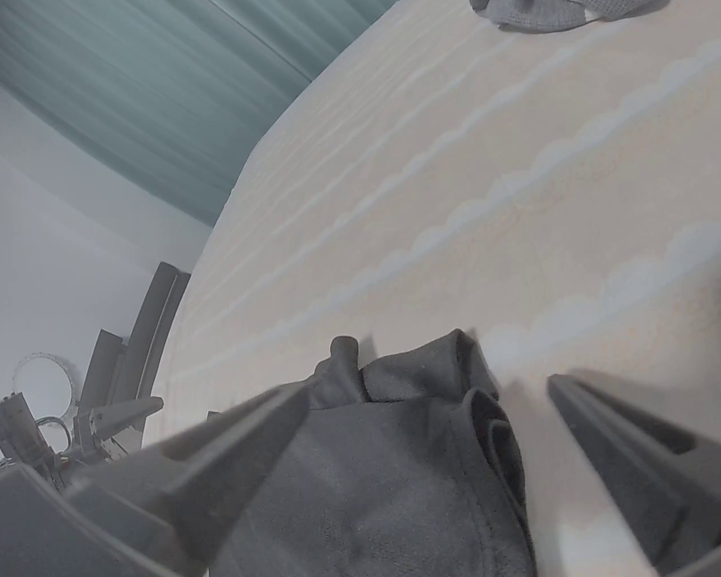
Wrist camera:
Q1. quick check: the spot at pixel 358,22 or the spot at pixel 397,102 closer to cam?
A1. spot at pixel 397,102

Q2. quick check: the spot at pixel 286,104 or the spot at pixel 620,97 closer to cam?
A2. spot at pixel 620,97

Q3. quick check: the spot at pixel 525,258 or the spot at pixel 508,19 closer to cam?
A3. spot at pixel 525,258

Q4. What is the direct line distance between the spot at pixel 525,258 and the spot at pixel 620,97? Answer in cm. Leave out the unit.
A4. 10.2

